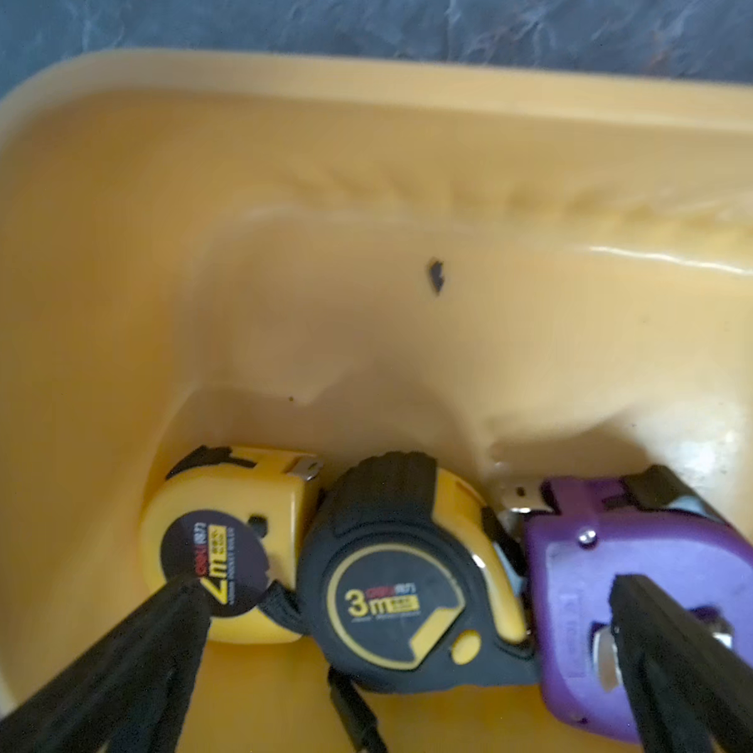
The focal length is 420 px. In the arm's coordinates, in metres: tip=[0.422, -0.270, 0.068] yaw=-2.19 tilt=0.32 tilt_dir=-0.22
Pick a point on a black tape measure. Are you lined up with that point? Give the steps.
Black tape measure: pixel (412, 607)
Where the gripper would land: (403, 561)
Error right in the picture ≈ 0.002 m
Error up in the picture ≈ -0.013 m
Picture right, in the arm's axes = (cos(yaw), sin(yaw)) = (cos(-2.19), sin(-2.19)) = (-0.580, -0.814)
Picture up, in the arm's axes = (-sin(yaw), cos(yaw)) = (0.814, -0.580)
Move = error right × picture right + error up × picture up = 0.002 × (-0.580, -0.814) + (-0.013) × (0.814, -0.580) = (-0.012, 0.006) m
Target = tip + move = (0.422, -0.270) + (-0.012, 0.006) = (0.410, -0.264) m
Length of the move = √((-0.012)² + 0.006²) = 0.013 m
Lined up (within 0.02 m)? 0.013 < 0.02, so yes
